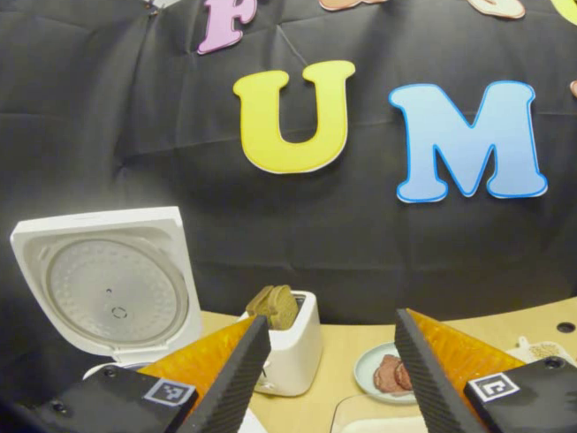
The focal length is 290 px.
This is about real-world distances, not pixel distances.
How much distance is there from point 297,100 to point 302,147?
0.154m

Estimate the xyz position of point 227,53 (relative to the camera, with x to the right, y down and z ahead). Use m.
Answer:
(-0.217, -0.584, 0.753)

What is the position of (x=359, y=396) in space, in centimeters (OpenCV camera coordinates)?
(12.3, 41.4, 44.6)

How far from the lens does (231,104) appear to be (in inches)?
29.64

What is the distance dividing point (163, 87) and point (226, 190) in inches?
20.71

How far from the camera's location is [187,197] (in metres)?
0.840

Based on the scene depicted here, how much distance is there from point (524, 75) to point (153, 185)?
3.847 feet

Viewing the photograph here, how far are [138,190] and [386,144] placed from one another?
0.842 m

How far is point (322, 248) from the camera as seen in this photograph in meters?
0.715

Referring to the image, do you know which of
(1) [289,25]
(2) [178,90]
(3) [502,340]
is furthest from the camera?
(2) [178,90]

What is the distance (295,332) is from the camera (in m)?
0.467

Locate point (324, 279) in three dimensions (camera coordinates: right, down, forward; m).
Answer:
(0.093, 0.193, 0.733)

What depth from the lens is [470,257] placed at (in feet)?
1.893

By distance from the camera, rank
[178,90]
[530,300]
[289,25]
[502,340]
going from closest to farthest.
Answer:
1. [502,340]
2. [530,300]
3. [289,25]
4. [178,90]

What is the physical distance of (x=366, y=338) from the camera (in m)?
0.647

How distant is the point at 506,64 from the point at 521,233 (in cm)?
48.9

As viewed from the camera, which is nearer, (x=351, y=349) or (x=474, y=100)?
(x=474, y=100)

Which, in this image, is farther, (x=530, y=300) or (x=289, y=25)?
(x=289, y=25)

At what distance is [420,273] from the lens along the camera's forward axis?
0.638 metres

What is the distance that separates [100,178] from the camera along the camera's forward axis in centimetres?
82.7

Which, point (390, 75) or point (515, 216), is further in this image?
point (390, 75)

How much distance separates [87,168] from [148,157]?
23.6 cm

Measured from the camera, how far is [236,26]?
0.734 meters
